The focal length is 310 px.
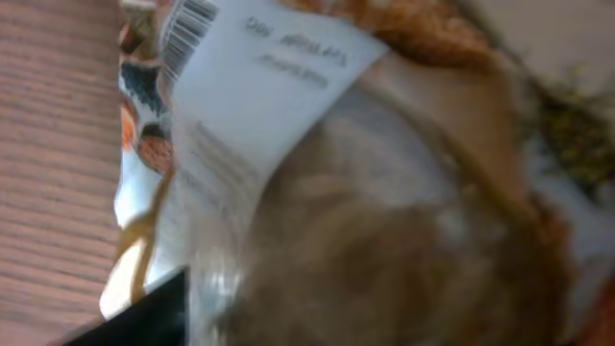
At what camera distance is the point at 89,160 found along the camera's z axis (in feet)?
0.311

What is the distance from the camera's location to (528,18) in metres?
0.073

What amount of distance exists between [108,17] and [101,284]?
0.292ft

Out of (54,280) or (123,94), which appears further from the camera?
(54,280)

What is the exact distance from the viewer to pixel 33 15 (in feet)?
0.270

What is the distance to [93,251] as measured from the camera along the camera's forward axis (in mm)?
106

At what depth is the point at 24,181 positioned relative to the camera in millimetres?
100

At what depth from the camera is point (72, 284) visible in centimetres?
11.3

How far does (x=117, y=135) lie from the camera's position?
9.1 centimetres

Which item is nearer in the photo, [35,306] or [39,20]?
[39,20]

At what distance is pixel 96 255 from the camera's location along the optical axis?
107mm

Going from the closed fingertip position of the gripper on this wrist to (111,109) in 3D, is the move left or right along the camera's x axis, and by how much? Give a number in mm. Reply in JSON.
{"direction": "left", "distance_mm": 56}

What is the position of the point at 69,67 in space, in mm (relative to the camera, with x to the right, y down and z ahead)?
(-67, -29, 86)

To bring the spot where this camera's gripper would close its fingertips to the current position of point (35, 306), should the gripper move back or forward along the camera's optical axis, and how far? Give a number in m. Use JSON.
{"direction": "forward", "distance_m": 0.023}

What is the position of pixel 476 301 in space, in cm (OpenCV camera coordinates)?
(3.5, 2.7, 6.4)

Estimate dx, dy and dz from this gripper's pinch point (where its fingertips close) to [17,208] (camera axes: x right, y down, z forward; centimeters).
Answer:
(-9.7, -2.2, 0.8)

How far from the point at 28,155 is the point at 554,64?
5.93 inches

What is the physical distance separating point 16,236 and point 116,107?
0.065m

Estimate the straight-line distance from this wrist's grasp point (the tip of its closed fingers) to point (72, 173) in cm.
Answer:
8.1

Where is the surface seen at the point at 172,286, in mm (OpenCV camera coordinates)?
(-34, 28, 77)

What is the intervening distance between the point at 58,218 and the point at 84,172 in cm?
2.2

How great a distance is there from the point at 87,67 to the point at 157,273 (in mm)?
60

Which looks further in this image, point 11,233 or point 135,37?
point 11,233

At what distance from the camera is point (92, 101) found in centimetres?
8.8
